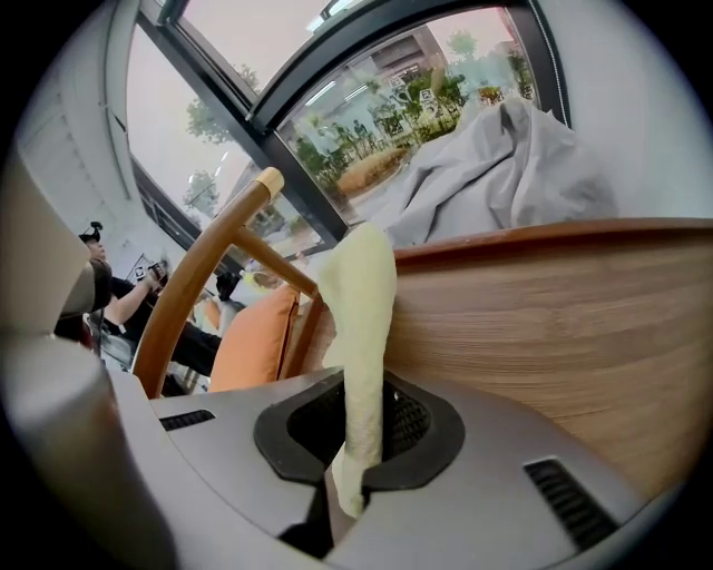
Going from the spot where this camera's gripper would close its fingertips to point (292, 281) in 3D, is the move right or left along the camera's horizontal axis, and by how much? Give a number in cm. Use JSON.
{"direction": "left", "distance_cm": 7.0}

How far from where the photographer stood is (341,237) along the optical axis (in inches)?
31.51

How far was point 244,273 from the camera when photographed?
0.986m

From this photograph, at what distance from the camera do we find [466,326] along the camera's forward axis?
0.098 meters

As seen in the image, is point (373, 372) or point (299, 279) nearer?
point (373, 372)

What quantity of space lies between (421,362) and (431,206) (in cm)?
34.3

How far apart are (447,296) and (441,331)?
26 mm

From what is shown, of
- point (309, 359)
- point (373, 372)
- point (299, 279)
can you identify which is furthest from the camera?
point (299, 279)

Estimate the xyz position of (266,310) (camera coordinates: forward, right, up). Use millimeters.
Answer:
(500, -313, -86)

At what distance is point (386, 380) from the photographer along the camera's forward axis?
7.4 centimetres

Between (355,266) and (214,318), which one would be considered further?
(214,318)

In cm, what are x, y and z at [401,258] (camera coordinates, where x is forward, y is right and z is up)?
(14.6, 3.4, 2.2)

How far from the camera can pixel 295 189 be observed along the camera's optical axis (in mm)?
598

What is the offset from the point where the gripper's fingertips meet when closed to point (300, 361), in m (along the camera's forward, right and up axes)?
(0.046, -0.056, -0.024)

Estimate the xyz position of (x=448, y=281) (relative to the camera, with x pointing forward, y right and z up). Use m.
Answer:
(0.122, 0.066, 0.002)

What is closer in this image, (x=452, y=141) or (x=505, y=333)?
(x=505, y=333)

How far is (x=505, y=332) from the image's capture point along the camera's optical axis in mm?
82

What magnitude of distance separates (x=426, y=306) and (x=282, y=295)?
0.522m

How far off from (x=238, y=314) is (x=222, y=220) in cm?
62.5

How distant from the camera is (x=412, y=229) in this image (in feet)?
1.333

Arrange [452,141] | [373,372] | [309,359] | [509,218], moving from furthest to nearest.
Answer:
[452,141]
[509,218]
[309,359]
[373,372]

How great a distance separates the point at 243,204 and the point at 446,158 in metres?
0.476

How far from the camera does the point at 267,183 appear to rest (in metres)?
0.146

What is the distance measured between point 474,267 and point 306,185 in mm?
733

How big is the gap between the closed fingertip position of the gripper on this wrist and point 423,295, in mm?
73

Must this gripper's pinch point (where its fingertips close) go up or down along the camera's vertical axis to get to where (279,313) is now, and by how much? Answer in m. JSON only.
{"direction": "down", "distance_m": 0.038}

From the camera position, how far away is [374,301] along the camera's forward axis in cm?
8.3
